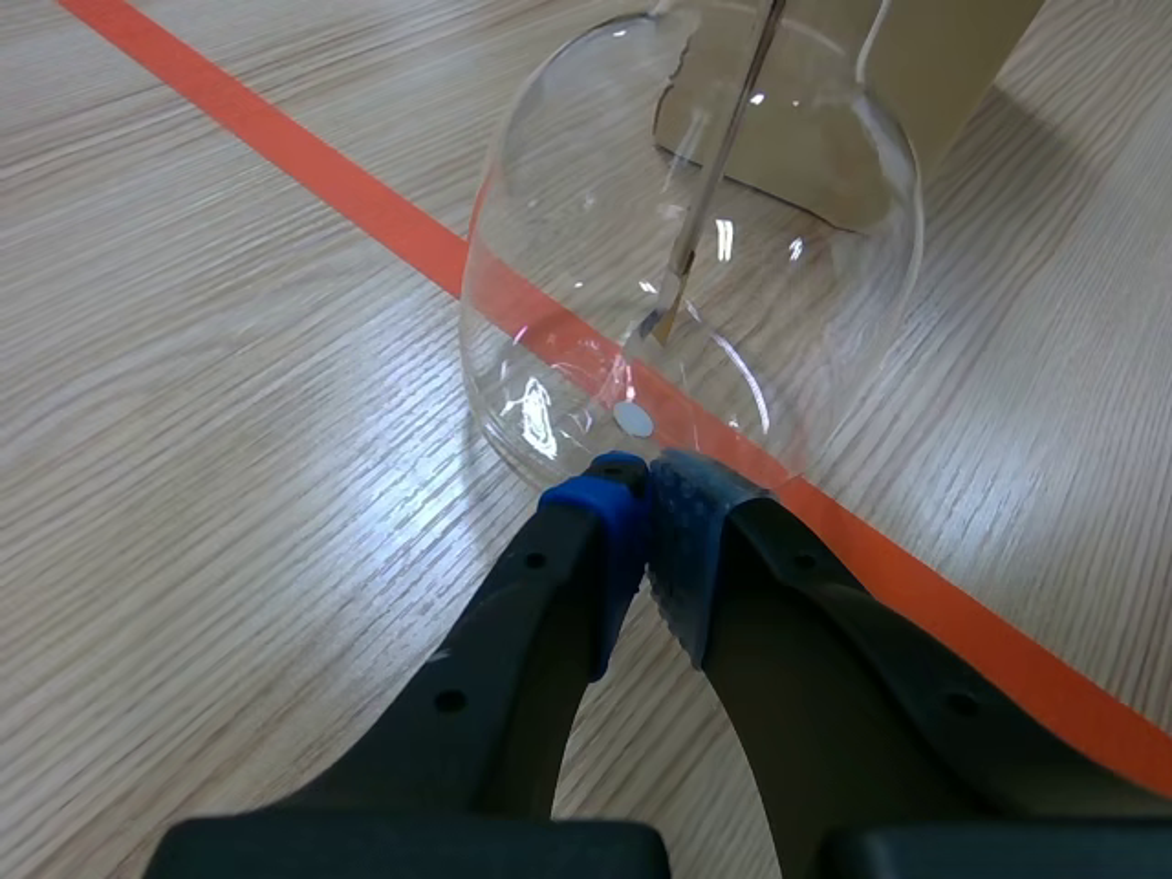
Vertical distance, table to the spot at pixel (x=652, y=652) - 0.0 cm
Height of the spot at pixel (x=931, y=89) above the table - 5.3 cm
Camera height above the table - 15.3 cm
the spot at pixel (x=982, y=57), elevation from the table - 6.5 cm
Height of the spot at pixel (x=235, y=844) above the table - 10.1 cm
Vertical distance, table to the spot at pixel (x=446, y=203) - 0.0 cm
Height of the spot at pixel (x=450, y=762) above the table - 8.7 cm
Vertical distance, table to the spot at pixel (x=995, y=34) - 7.2 cm
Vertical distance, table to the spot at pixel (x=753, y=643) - 6.4 cm
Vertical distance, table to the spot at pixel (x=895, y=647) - 8.6 cm
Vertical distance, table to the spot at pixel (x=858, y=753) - 8.0 cm
